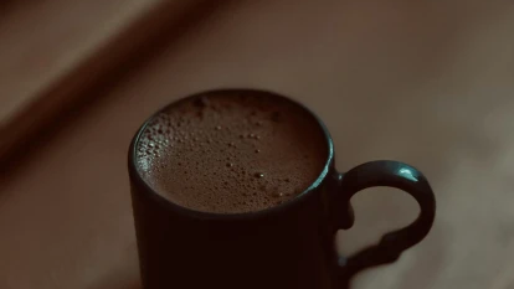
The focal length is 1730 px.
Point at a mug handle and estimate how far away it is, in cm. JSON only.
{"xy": [392, 237], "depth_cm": 56.4}
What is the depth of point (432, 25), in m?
0.713
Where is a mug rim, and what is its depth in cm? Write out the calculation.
Location: (229, 216)
Edge pixels: (127, 161), (333, 156)
Apparent size = √((333 - 127)² + (161 - 156)²) = 206 px
True size ≈ 6.3 cm
Distance = focal length × true size / apparent size = 1730 × 6.3 / 206 = 52.9 cm
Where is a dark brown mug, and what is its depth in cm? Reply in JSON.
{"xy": [262, 256], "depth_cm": 53.6}
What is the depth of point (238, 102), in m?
0.567
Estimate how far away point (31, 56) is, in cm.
62.8
